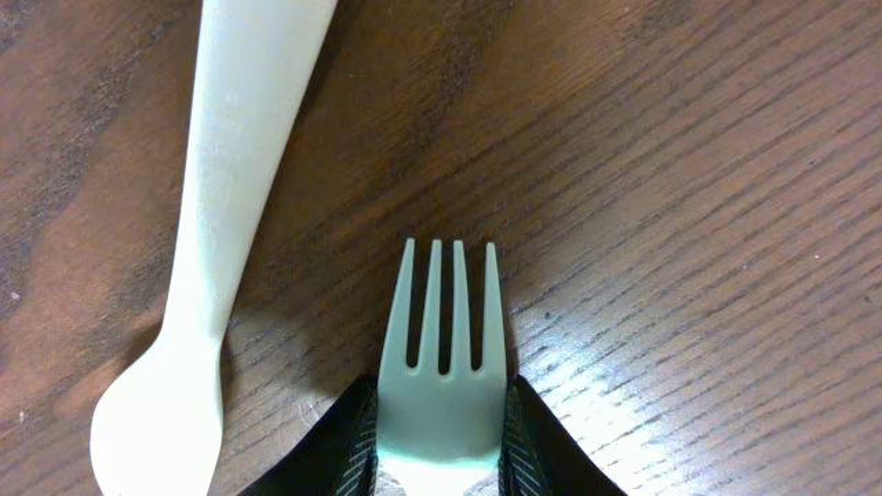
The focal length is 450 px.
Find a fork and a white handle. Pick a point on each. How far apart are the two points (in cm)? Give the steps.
Fork: pixel (438, 411), depth ≈ 8.7 cm
White handle: pixel (262, 35), depth ≈ 7.1 cm
Difference in the image plane ≈ 7.2 cm
Depth difference = 8.7 − 7.1 = 1.6 cm
Distance = √(difference in the image plane² + depth difference²) = √(7.2² + 1.6²) = 7.4 cm
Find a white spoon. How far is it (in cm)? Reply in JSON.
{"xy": [157, 422], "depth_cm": 9.0}
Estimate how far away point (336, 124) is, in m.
0.08
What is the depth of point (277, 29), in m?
0.07
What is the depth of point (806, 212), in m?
0.08
